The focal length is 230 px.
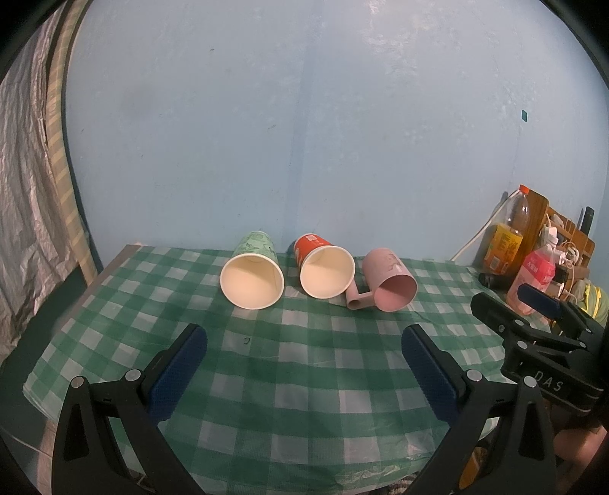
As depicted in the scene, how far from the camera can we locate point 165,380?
63 millimetres

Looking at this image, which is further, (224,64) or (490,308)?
(224,64)

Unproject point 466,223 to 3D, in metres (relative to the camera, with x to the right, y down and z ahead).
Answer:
(0.400, -0.080, 0.467)

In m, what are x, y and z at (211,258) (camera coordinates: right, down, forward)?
(-0.170, 0.004, 0.412)

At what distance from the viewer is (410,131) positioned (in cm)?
35.8

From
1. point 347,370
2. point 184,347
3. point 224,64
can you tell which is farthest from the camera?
point 224,64

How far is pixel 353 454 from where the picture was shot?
0.518 feet

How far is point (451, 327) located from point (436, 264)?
21.6cm

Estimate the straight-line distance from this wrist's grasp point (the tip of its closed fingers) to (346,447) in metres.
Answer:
0.16

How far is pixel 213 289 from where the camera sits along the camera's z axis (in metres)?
0.34

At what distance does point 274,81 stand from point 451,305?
20.00 inches

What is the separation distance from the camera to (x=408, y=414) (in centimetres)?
19.6

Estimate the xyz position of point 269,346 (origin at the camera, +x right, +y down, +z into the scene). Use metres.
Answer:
(-0.040, 0.109, 0.266)

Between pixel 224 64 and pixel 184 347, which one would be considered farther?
pixel 224 64

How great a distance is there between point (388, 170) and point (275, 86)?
0.25 meters

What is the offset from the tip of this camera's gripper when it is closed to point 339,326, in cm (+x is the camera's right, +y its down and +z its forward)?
(5.2, 6.3, 18.1)

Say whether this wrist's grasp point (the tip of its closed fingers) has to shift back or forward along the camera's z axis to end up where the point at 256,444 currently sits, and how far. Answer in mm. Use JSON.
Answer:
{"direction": "forward", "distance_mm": 29}

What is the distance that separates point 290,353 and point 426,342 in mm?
207

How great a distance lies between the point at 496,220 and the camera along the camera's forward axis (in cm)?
46.4

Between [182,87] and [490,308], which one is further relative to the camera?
[182,87]

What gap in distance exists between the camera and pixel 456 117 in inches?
13.27

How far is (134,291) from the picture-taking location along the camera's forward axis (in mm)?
299

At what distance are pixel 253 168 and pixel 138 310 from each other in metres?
0.29

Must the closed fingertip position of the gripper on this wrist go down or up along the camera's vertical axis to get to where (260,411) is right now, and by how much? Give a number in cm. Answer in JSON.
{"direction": "down", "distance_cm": 11.8}

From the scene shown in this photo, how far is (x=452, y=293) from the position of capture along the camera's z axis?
41.3cm

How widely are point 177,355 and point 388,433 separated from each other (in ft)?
0.73

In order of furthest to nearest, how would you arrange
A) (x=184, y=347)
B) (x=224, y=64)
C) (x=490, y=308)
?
(x=224, y=64) > (x=490, y=308) > (x=184, y=347)
